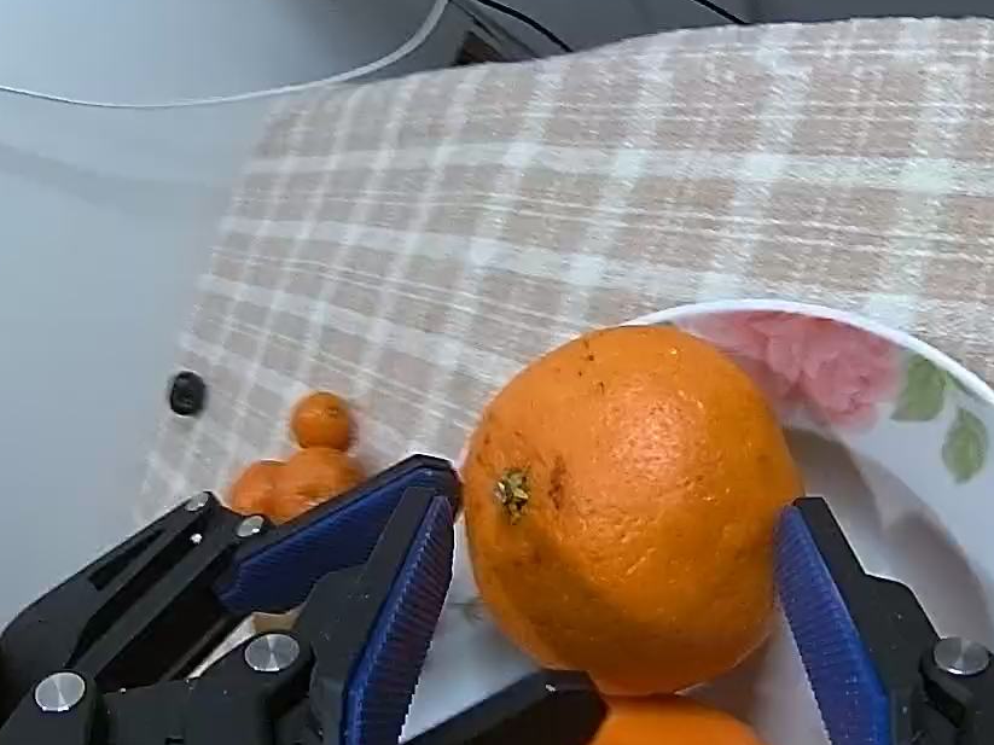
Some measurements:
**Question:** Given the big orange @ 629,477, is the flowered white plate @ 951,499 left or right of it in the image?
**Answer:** right

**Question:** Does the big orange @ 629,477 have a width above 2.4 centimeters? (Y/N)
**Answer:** Y

